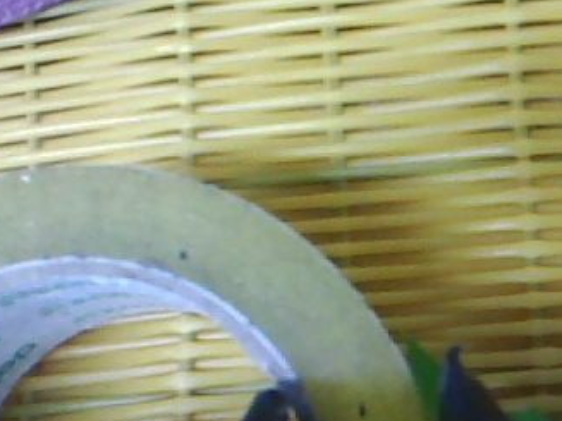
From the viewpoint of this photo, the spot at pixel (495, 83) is 176 mm away.
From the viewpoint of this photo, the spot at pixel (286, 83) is 186 mm away.
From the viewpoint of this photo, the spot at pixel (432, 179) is 175 mm away.
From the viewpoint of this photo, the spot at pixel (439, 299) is 170 mm away.
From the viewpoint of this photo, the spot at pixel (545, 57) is 175 mm away.
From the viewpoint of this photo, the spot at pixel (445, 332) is 168 mm away.
